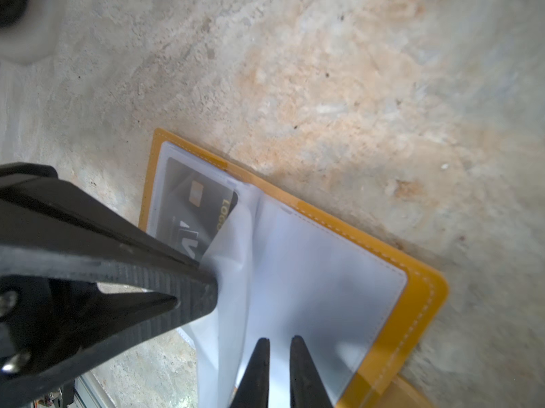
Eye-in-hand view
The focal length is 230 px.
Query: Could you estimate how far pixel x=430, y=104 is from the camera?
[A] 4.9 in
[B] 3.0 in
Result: B
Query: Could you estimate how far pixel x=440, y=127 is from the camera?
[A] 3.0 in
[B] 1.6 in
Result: A
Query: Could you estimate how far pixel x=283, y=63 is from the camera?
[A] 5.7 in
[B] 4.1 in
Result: B
